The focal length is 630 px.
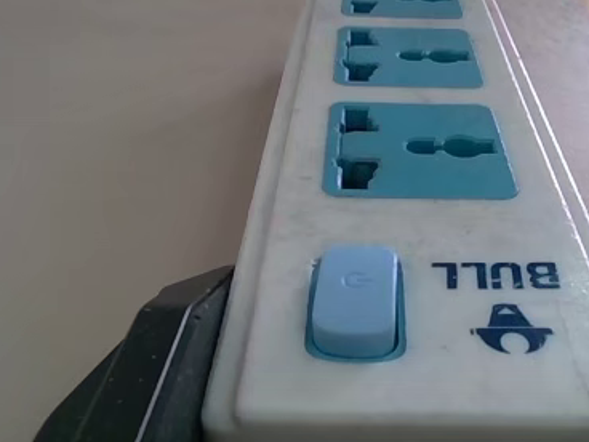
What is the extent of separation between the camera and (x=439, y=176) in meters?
0.11

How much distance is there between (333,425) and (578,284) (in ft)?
0.14

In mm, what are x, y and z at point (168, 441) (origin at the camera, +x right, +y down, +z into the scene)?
(-13, 23, 66)

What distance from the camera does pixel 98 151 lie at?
16.4 centimetres

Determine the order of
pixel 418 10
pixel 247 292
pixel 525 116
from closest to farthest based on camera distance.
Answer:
pixel 247 292, pixel 525 116, pixel 418 10

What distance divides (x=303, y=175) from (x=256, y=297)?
31 millimetres

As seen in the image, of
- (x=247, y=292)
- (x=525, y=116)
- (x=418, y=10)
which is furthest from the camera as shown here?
(x=418, y=10)

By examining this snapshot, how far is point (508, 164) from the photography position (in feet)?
0.36

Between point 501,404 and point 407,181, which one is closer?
point 501,404

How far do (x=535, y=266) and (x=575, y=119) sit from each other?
12.7 cm

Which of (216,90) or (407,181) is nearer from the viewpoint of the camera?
(407,181)

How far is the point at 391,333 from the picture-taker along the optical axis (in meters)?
0.08

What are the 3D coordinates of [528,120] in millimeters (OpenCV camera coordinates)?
(48, -20, 125)

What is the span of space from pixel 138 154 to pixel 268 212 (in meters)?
0.07

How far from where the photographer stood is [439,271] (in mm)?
89

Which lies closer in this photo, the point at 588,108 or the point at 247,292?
the point at 247,292

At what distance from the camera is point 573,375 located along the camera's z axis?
0.07m

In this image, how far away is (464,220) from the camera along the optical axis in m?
0.10

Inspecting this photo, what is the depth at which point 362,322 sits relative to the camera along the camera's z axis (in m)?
0.08

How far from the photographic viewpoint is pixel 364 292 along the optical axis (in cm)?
8.2

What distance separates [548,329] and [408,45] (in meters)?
0.09

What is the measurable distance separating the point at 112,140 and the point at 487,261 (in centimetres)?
11.2

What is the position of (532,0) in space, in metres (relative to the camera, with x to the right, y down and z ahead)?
(0.108, -0.100, 0.278)
